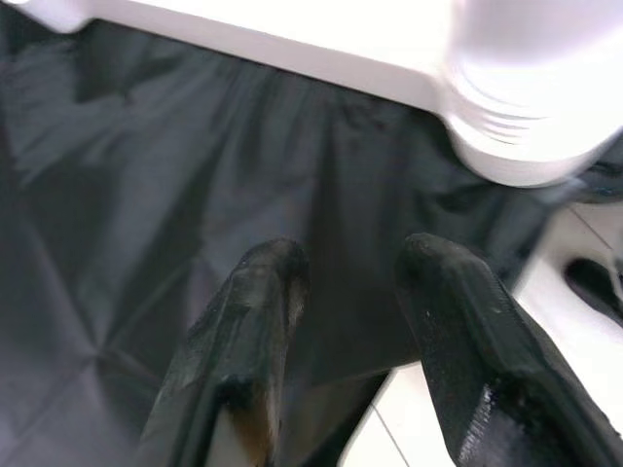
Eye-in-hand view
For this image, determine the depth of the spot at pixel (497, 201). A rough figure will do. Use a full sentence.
Looking through the camera, the spot at pixel (497, 201) is about 17 cm away.
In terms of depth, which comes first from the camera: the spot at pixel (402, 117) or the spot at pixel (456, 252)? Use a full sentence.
Out of the spot at pixel (402, 117) and the spot at pixel (456, 252), closest to the camera is the spot at pixel (456, 252).
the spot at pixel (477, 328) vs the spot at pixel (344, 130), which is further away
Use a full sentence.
Comparing the spot at pixel (477, 328) with the spot at pixel (344, 130), the object at greater depth is the spot at pixel (344, 130).
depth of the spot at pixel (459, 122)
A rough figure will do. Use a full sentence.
Measured from the camera, the spot at pixel (459, 122) is 15 cm away.
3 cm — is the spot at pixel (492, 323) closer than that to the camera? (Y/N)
N.
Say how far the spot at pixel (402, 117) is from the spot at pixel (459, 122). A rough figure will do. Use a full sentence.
A string stretched from the spot at pixel (402, 117) to the spot at pixel (459, 122) would measure 4 cm.
